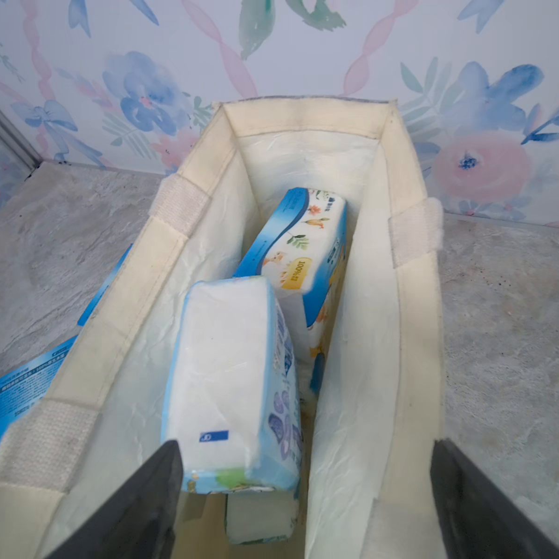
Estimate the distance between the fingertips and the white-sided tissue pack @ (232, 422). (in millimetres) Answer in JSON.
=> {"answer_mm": 73}
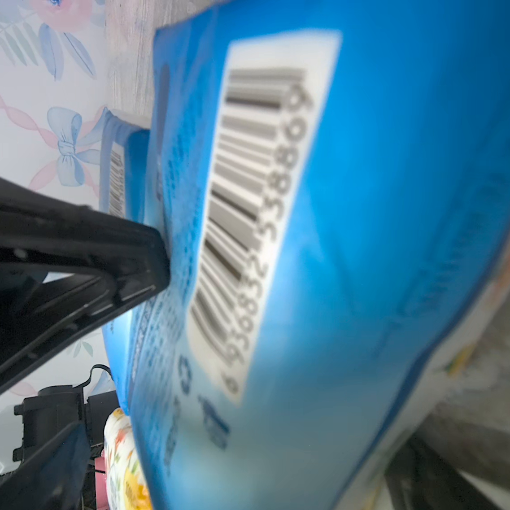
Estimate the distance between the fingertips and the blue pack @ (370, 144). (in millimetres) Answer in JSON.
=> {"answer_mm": 87}
